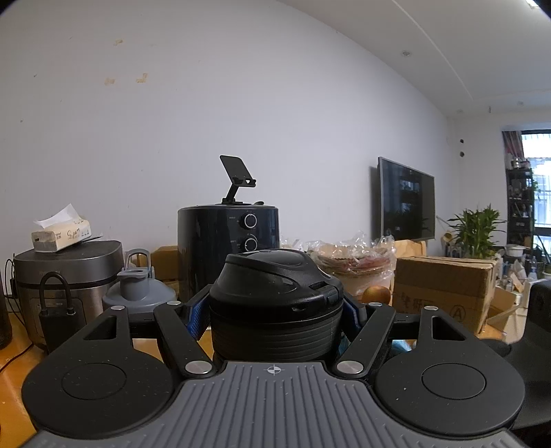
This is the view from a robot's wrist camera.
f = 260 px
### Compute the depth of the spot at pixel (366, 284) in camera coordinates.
26.9 inches.

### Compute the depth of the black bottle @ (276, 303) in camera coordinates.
4.0 inches.

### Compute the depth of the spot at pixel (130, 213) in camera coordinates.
32.9 inches.

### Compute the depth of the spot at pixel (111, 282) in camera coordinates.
15.8 inches.

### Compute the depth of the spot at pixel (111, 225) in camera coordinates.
31.4 inches.

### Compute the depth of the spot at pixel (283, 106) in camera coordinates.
46.2 inches.

